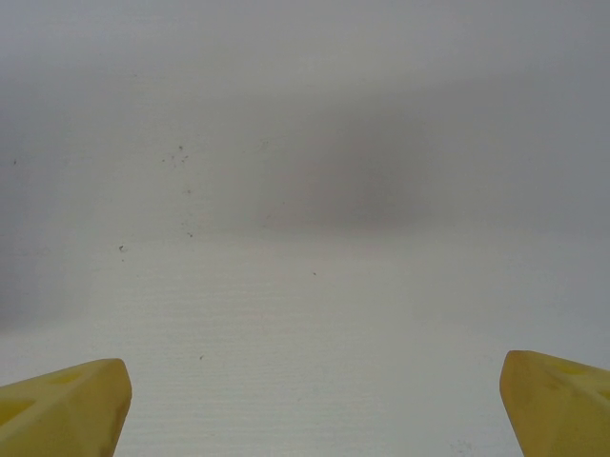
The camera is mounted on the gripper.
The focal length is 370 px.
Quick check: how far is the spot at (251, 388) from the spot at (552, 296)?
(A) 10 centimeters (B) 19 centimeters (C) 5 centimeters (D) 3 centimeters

B

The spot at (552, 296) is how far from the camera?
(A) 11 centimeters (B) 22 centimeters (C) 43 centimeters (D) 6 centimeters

B

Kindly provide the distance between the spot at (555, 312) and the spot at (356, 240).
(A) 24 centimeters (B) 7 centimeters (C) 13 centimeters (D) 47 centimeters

C

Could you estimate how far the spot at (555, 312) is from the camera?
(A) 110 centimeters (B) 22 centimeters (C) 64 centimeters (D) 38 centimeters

B

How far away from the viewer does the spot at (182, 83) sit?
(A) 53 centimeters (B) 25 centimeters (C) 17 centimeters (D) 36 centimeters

B

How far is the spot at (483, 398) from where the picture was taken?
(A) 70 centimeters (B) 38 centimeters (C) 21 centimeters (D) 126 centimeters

C

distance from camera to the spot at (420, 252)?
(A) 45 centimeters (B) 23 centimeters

B

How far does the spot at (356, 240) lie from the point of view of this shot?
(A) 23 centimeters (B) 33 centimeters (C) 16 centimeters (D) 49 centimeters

A

